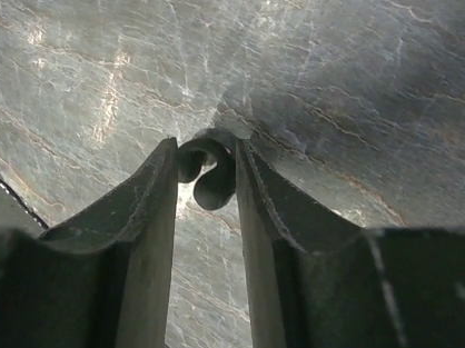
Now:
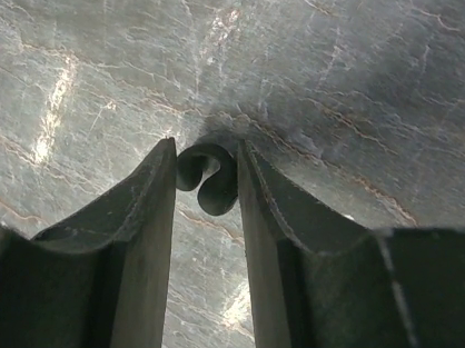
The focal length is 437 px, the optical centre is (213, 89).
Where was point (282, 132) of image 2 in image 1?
[266, 127]
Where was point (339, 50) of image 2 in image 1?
[314, 45]
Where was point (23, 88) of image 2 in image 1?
[39, 84]
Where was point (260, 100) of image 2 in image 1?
[244, 95]
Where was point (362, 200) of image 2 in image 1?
[348, 196]
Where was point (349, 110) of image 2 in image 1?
[329, 105]
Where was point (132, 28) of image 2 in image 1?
[125, 26]
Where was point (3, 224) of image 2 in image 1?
[35, 210]
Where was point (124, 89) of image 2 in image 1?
[123, 85]
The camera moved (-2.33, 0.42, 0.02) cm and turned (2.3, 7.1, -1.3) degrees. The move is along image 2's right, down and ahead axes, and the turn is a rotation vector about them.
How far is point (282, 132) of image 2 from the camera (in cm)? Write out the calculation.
Match in image 1: (266, 127)
Lens distortion: small
Without the rotation = (266, 127) rotated by (-2.3, -7.1, 1.3) degrees = (211, 145)
Disparity in x = 211 - 282 = -71 px
Pixels from centre = 211 - 213 = -2 px
Depth = (focal length * move right - pixels from centre * move ahead) / disparity = (437 * (-2.33) - (-2) * 0.02) / (-71) = (-1018.21 - (-0.04)) / (-71) = -1018.17 / (-71) = 14.3 cm
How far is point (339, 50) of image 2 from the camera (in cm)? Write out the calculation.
Match in image 1: (314, 45)
Lens distortion: small
Without the rotation = (314, 45) rotated by (-2.3, -7.1, 1.3) degrees = (259, 65)
Disparity in x = 259 - 339 = -80 px
Pixels from centre = 259 - 213 = 46 px
Depth = (focal length * move right - pixels from centre * move ahead) / disparity = (437 * (-2.33) - 46 * 0.02) / (-80) = (-1018.21 - 0.92) / (-80) = -1019.13 / (-80) = 12.7 cm
